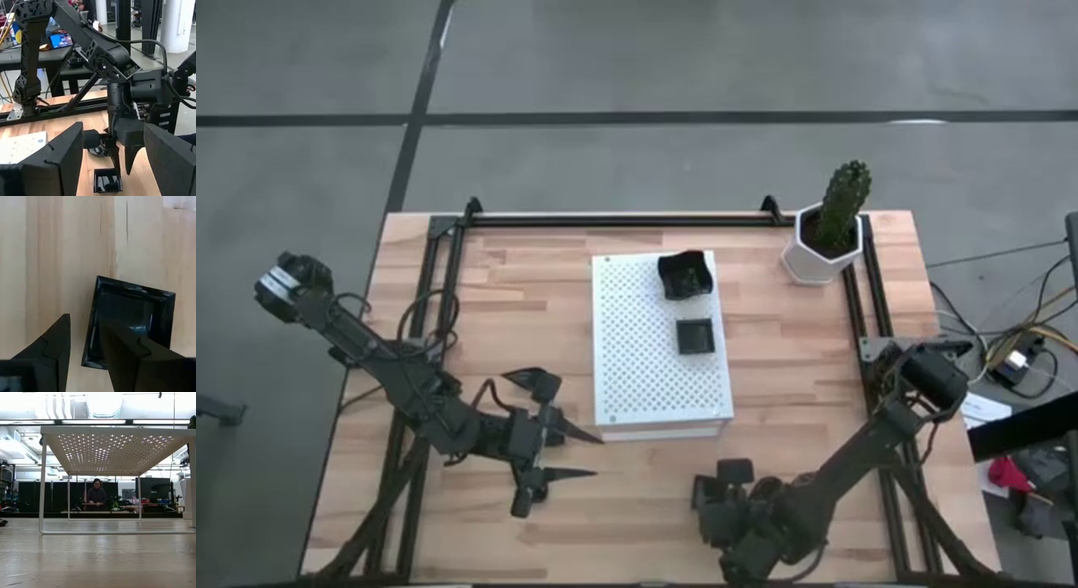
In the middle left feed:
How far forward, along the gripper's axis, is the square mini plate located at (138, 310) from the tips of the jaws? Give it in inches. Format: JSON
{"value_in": 0.9}
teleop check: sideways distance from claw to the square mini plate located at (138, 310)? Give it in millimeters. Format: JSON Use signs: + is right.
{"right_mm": 38}
